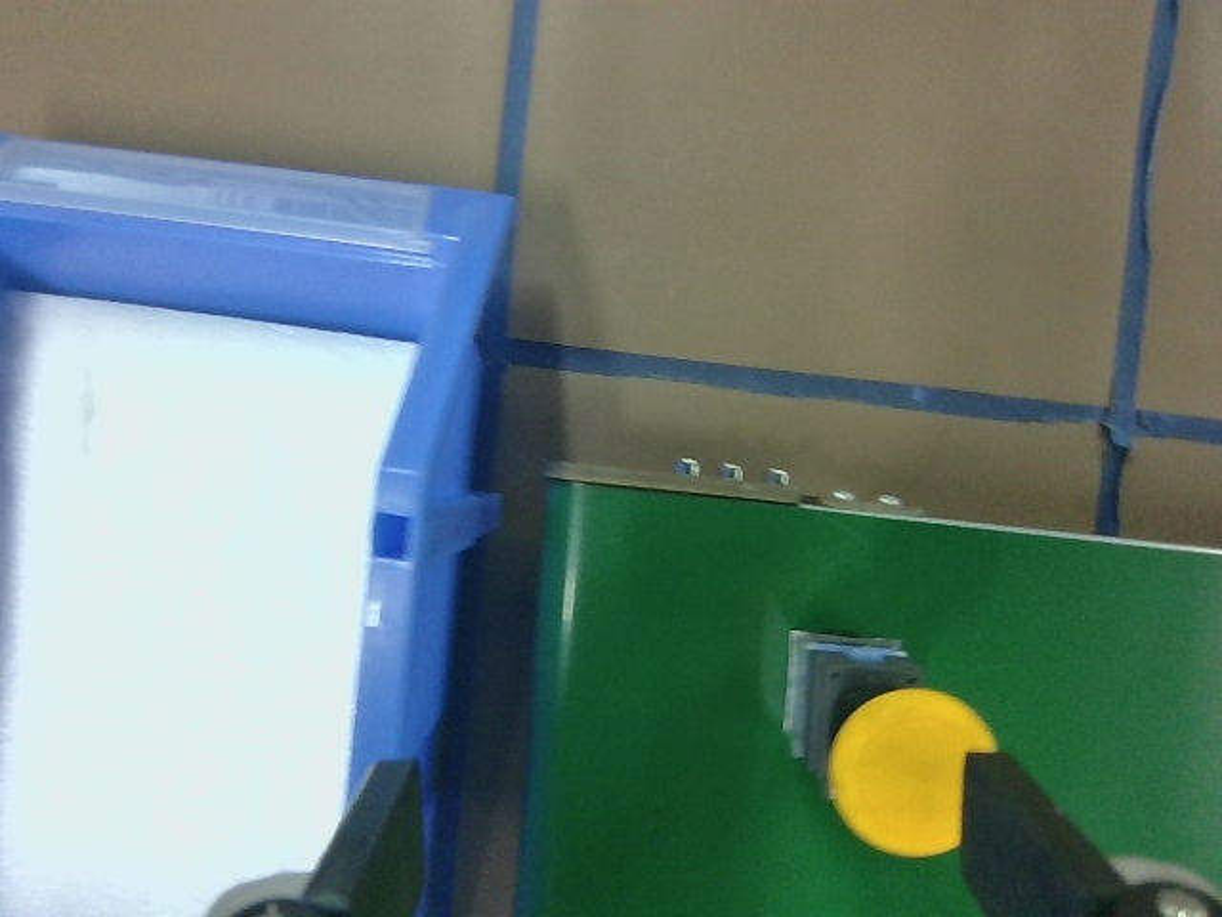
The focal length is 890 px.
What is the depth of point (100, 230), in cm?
28.2
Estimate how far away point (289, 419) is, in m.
0.315
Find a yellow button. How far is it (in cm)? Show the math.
Location: (902, 749)
Opposite edges: (875, 847), (935, 692)
Size in pixels = sqrt((935 - 875)^2 + (847 - 692)^2) = 166 px
True size: about 4.0 cm
Distance from the camera = focal length * true size / size in pixels = 890 * 4.0 / 166 = 21.4 cm
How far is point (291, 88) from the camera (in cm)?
34.6
